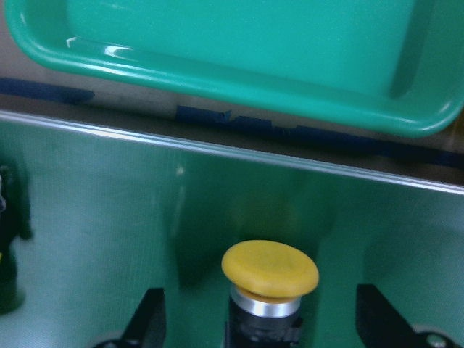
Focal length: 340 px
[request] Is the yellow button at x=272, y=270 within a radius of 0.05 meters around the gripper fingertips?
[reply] Yes
